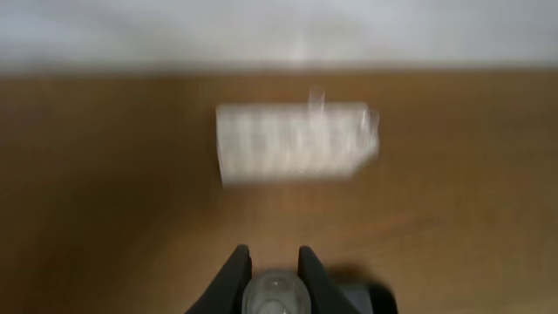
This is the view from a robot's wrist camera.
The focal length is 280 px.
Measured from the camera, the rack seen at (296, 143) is 316 mm away.
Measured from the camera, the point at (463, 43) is 457 mm away.
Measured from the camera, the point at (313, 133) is 320 mm away.
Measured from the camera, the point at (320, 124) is 325 mm away.
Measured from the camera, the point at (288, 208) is 373 mm away.
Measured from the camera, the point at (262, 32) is 398 mm away.
